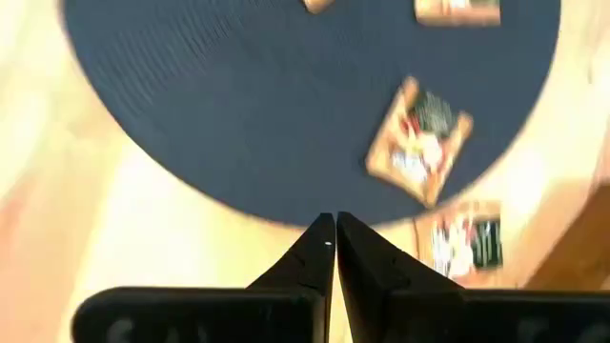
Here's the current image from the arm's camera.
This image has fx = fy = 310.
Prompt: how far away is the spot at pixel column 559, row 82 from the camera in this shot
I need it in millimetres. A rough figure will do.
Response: 264 millimeters

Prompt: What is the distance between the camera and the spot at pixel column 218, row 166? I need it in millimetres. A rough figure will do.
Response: 210 millimeters

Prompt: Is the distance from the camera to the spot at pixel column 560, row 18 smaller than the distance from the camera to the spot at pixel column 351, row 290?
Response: No

